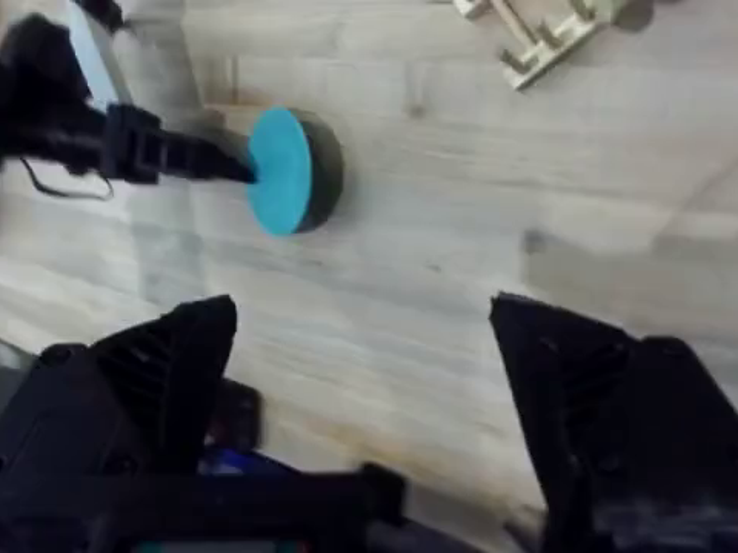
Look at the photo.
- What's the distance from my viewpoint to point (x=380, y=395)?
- ~0.520 meters
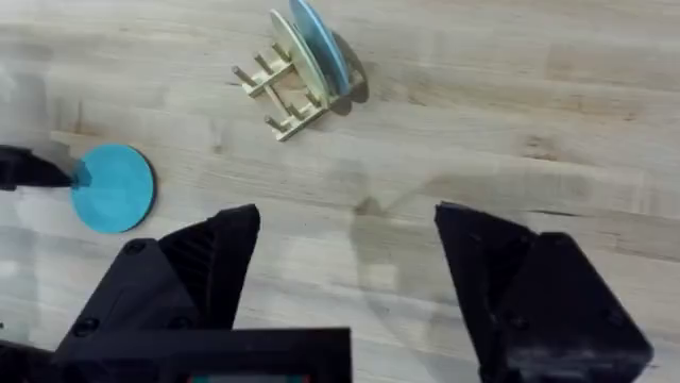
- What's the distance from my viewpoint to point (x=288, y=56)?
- ~0.459 meters
